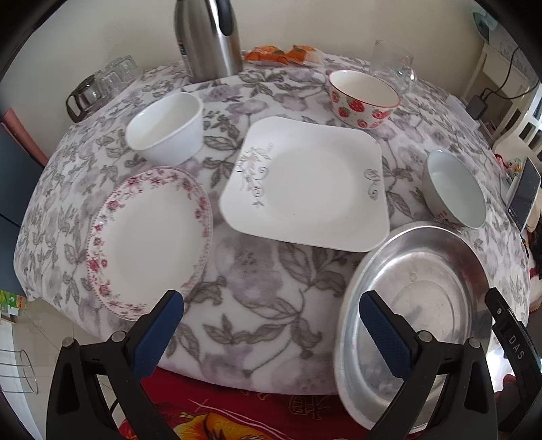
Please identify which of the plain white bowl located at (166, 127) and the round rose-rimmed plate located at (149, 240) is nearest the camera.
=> The round rose-rimmed plate.
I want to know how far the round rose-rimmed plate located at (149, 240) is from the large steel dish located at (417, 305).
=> 31 cm.
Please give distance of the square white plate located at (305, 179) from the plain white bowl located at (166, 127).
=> 23 cm.
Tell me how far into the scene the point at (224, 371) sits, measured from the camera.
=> 16 cm.
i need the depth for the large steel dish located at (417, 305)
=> 18 cm.
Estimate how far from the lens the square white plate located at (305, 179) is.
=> 23 cm.
